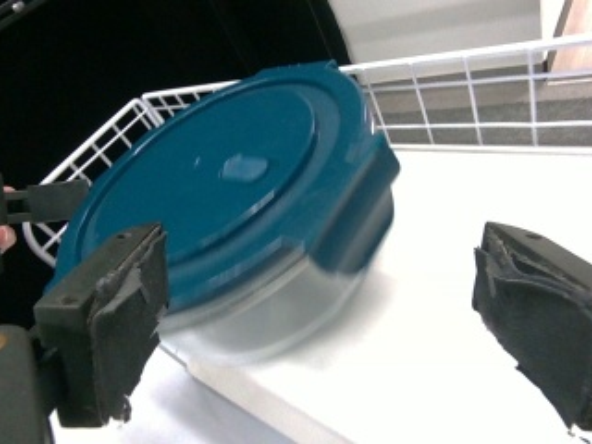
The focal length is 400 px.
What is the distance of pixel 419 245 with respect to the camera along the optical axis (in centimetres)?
41.5

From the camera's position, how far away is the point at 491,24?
718 millimetres

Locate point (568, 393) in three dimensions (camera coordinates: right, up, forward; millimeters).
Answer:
(48, -30, 71)

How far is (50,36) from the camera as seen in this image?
944mm

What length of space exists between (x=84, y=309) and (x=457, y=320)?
33.8 cm

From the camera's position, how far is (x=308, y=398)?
35.4cm

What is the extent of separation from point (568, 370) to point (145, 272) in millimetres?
82

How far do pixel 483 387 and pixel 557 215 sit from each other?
18.0 centimetres

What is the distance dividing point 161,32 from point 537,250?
4.000 feet

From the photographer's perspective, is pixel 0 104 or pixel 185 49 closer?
pixel 0 104

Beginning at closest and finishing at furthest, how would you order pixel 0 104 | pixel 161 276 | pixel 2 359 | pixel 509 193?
pixel 2 359 < pixel 161 276 < pixel 509 193 < pixel 0 104

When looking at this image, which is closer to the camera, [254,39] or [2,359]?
[2,359]

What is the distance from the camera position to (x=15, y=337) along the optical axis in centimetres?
6.3

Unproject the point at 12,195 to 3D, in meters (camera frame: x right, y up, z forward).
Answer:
(-0.168, 0.016, 0.233)

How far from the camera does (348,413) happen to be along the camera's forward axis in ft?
1.090

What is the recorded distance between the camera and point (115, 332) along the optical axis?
0.071 meters

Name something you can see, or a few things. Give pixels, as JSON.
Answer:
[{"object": "container", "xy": [228, 195]}]

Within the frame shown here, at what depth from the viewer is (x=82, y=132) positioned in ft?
3.390
